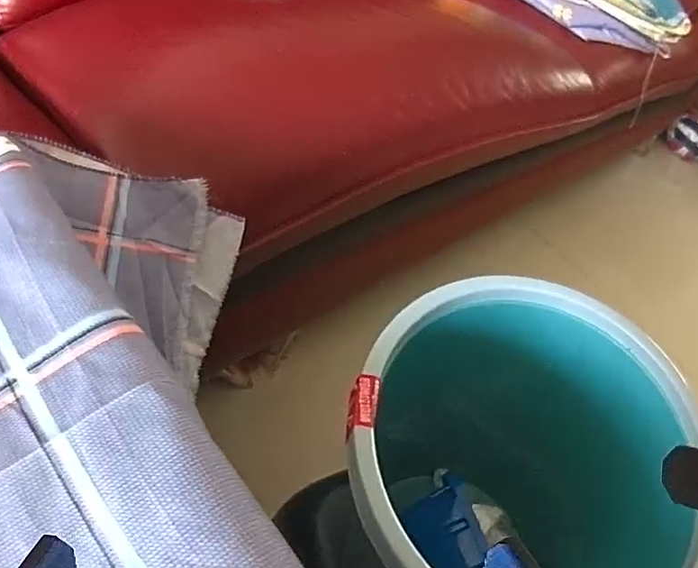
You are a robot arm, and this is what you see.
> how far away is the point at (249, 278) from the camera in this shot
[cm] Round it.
53 cm or so.
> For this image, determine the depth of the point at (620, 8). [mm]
That's 828 mm.
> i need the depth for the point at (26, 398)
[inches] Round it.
8 in.
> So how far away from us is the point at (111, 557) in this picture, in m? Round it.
It's 0.16 m away.
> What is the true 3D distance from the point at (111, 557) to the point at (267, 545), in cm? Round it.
I'd say 5 cm.
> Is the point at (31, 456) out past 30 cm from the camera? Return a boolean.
False
